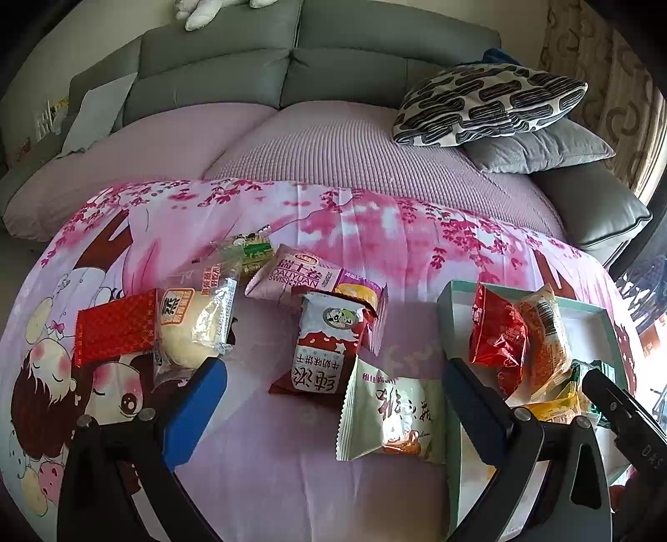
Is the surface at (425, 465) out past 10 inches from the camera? no
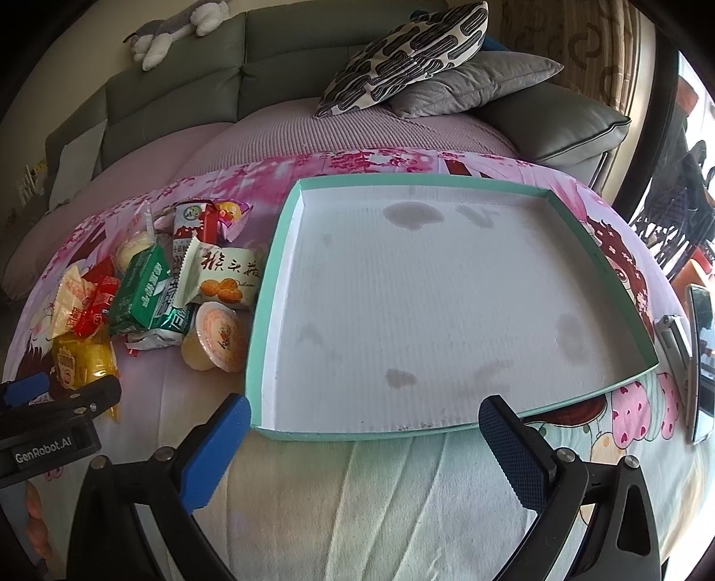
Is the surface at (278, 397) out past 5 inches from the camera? yes
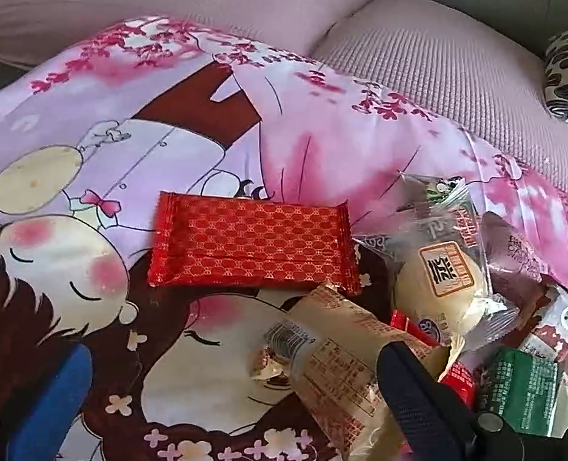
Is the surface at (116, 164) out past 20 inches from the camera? no
